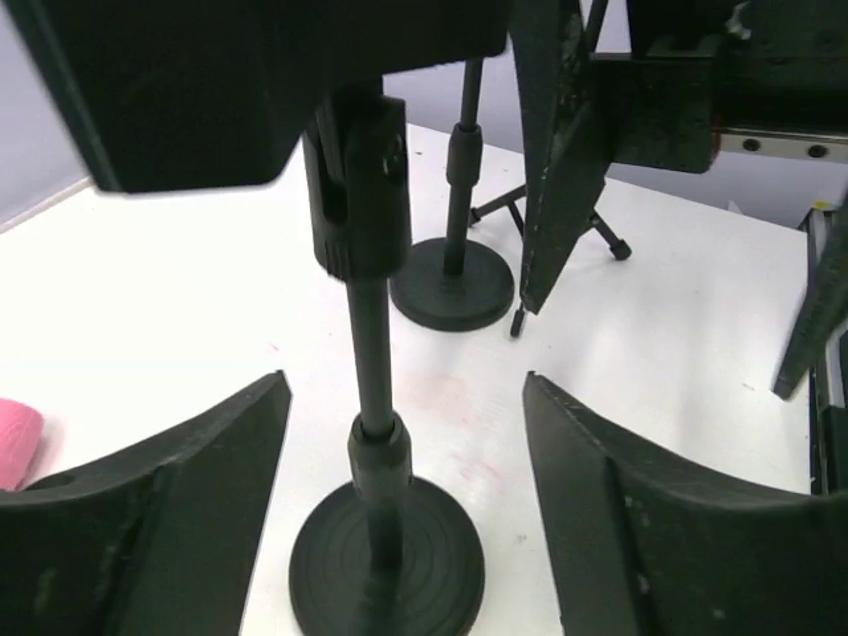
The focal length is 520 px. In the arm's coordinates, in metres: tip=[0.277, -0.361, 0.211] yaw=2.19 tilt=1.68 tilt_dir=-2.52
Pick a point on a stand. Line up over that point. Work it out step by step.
Stand: pixel (387, 557)
Where the gripper would land: (405, 389)
Gap right in the picture ≈ -0.011 m
Gap up in the picture ≈ 0.018 m, after correcting for the viewing angle (in raw pixels, the point is below the landing spot)
Picture right, in the arm's axes = (cos(yaw), sin(yaw)) = (cos(2.19), sin(2.19)) = (-0.580, 0.814)
Picture up, in the arm's axes = (-sin(yaw), cos(yaw)) = (-0.814, -0.580)
Move = gap right * picture right + gap up * picture up = -0.011 * (-0.580, 0.814) + 0.018 * (-0.814, -0.580) = (-0.008, -0.019) m
Goal = tip + move = (0.277, -0.361) + (-0.008, -0.019) = (0.269, -0.380) m
Length of the move = sqrt((-0.008)^2 + (-0.019)^2) = 0.021 m
Lined up to begin with (within 0.02 m)? 0.021 >= 0.02, so no
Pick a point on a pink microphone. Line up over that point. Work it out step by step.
Pink microphone: pixel (21, 423)
Where the gripper would land: (405, 389)
Gap right in the picture ≈ -0.240 m
Gap up in the picture ≈ 0.091 m, after correcting for the viewing angle (in raw pixels, the point is below the landing spot)
Picture right, in the arm's axes = (cos(yaw), sin(yaw)) = (cos(2.19), sin(2.19)) = (-0.580, 0.814)
Picture up, in the arm's axes = (-sin(yaw), cos(yaw)) = (-0.814, -0.580)
Move = gap right * picture right + gap up * picture up = -0.240 * (-0.580, 0.814) + 0.091 * (-0.814, -0.580) = (0.065, -0.248) m
Goal = tip + move = (0.277, -0.361) + (0.065, -0.248) = (0.342, -0.609) m
Length of the move = sqrt(0.065^2 + (-0.248)^2) = 0.256 m
Lined up to begin with (within 0.02 m)? 0.256 >= 0.02, so no
